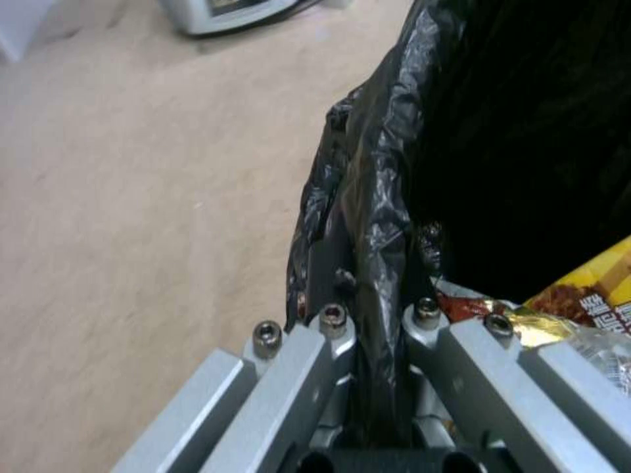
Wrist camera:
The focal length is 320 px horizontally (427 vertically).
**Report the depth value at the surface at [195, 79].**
~869 mm.

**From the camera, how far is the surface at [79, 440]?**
~436 mm.

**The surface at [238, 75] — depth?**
~844 mm.

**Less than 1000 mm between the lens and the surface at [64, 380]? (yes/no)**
Yes.

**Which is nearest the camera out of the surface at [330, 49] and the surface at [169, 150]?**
The surface at [169, 150].

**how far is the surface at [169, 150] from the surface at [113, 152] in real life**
~149 mm.

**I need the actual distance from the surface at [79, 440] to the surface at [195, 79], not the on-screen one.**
~690 mm.

